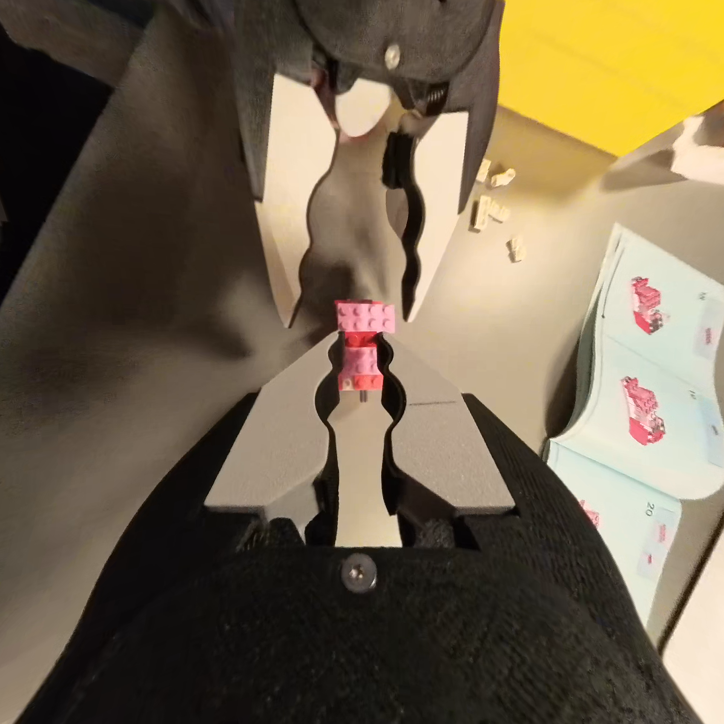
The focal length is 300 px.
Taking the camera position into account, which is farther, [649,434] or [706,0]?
[649,434]

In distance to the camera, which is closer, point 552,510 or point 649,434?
point 552,510

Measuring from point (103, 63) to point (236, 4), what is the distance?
3.966 feet

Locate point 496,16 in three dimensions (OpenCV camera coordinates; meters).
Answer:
(0.050, -0.129, 0.113)

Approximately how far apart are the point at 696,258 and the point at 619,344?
127 millimetres

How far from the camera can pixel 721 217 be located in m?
0.276

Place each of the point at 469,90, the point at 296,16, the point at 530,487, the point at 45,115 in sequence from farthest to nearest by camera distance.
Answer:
the point at 45,115
the point at 469,90
the point at 296,16
the point at 530,487

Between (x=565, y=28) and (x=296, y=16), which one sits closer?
(x=296, y=16)

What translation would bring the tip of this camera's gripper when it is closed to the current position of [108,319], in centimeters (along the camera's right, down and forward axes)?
(-14.7, -1.1, 2.4)

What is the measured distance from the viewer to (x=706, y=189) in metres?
0.276

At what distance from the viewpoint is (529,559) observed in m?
0.055

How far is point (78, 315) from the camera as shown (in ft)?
0.572

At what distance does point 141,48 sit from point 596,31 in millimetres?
276

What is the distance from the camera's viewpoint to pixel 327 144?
0.391 feet

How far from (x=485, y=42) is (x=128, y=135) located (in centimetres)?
20.4

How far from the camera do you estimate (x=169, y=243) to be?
18.7 centimetres

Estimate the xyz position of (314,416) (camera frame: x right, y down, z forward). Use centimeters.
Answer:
(-1.4, 1.6, 8.6)

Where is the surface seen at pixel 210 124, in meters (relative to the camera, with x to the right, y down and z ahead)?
(-0.098, -0.154, 0.197)

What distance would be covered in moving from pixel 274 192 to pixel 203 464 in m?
0.105

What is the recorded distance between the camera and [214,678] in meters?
0.040

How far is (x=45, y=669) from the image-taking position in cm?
15.9

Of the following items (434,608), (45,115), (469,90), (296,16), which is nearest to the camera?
(434,608)

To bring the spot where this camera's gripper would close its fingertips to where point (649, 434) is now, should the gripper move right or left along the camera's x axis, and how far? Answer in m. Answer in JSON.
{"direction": "right", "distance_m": 0.202}

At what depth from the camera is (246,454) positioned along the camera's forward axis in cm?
7.6

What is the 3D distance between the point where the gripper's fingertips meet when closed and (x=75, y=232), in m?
0.179

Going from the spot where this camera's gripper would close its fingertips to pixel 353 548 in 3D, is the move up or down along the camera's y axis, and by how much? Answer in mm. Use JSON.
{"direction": "down", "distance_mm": 47}

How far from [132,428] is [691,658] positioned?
0.428 m
